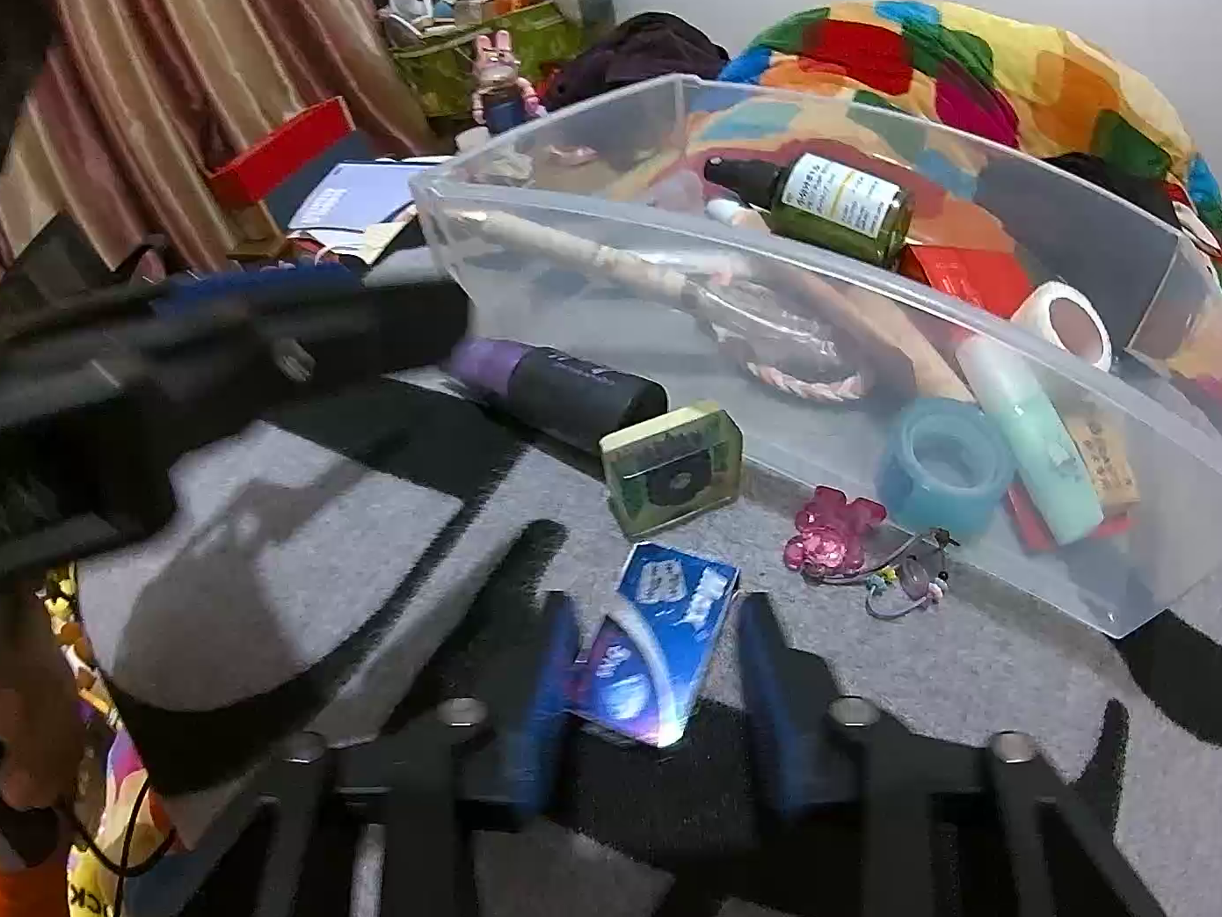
The way the blue packet must go, vertically in the frame, to land at the green tin at (x=676, y=464) is up.
For horizontal centring in the image, the green bottle has to move to the left.
Pushing the blue packet to the green bottle moves it, in depth from the camera, farther
Centring the pink bear clip horizontally in the photo means moving it to the left.
The vertical direction in the picture that takes the green bottle to the green tin at (x=676, y=464) is down.
The way the pink bear clip must go, vertically in the frame, to land at the green bottle is up.
